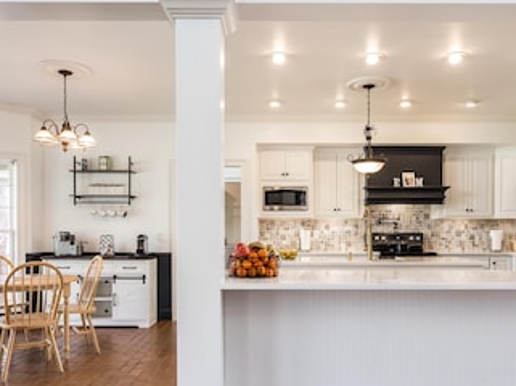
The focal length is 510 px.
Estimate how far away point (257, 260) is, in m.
2.863
